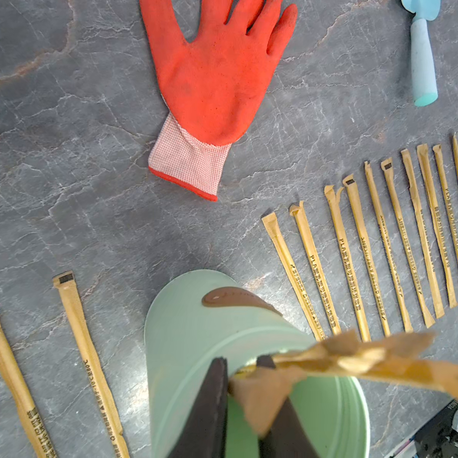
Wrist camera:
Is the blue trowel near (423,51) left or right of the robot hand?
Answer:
right
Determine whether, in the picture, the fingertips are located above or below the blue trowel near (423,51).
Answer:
below
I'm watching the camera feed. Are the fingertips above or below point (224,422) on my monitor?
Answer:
above
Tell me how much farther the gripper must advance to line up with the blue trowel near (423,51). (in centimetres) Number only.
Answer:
31.7
